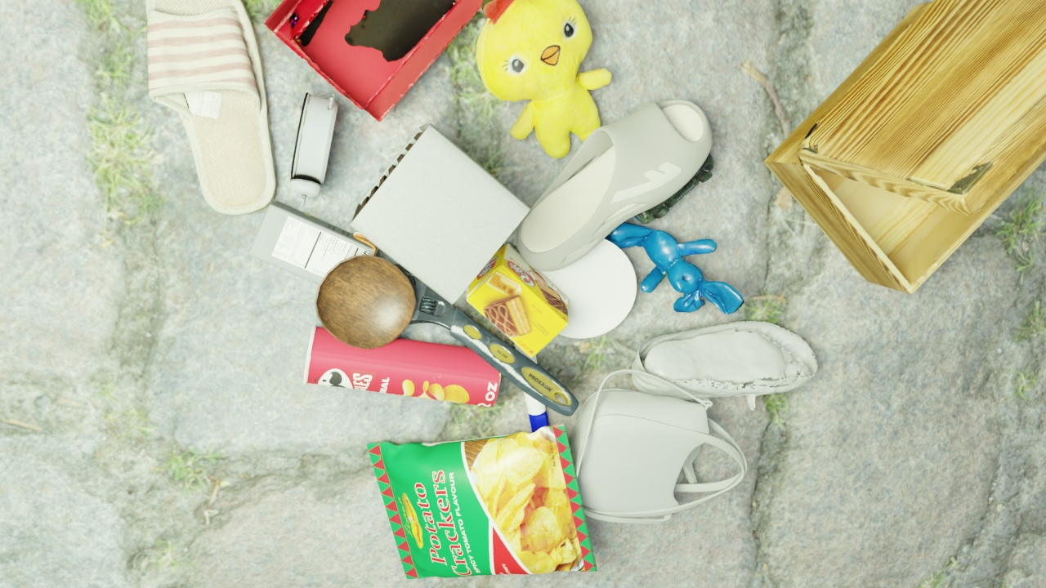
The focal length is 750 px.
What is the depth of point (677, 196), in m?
0.88
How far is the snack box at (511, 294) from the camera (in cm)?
87.2
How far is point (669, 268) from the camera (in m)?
0.88
